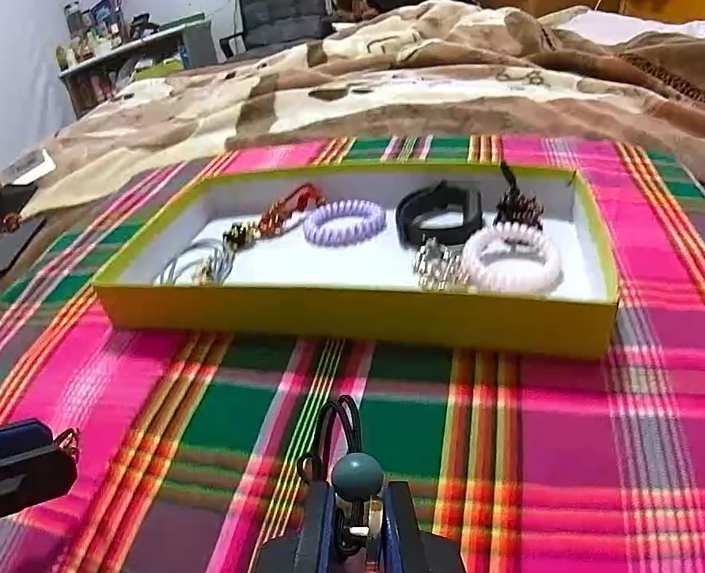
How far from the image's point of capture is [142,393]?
22.7cm

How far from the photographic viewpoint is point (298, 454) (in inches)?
7.27

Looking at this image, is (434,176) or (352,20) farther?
(352,20)

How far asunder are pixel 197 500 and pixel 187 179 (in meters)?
0.386

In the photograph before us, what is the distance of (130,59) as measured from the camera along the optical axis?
87.15 inches

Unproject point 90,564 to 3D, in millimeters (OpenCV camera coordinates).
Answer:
(-106, 105, 149)

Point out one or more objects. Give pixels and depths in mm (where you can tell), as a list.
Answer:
- white bracelet (513, 259)
- black cord hair tie (339, 426)
- teal bead (355, 476): 115 mm

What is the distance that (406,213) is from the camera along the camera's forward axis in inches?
12.21

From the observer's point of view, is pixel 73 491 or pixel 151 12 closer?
pixel 73 491

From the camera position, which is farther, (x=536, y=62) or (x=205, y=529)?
(x=536, y=62)

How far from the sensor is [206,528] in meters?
0.160

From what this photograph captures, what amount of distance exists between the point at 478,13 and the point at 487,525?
4.864 feet

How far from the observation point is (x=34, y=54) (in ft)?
6.066

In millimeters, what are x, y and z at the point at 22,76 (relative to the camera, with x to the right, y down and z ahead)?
(-1534, -1085, 1774)

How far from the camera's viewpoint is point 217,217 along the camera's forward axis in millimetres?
383

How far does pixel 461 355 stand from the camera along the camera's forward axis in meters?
0.217

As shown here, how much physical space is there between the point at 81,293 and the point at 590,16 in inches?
72.52

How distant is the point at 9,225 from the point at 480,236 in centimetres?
77.1
